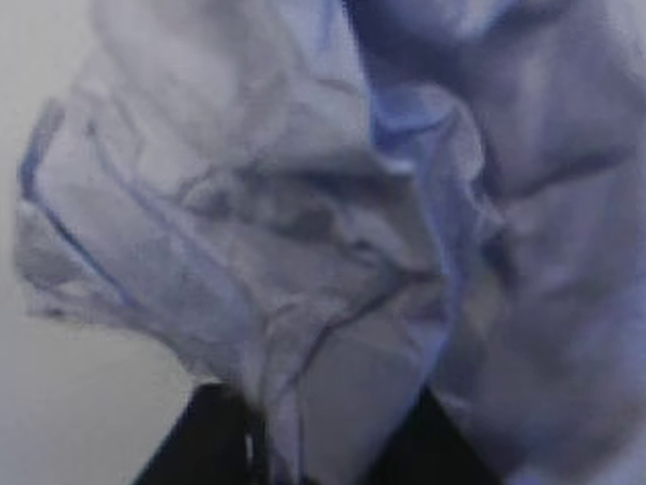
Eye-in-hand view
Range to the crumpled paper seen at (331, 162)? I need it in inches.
About 4 in from the camera.
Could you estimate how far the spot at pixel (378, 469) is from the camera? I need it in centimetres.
About 11 cm from the camera.
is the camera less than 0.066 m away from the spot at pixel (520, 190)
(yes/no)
no
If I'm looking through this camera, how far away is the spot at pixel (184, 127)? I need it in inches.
5 in or so.
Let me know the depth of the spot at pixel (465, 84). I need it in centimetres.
Depth: 13 cm.
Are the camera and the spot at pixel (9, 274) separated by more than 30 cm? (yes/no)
no
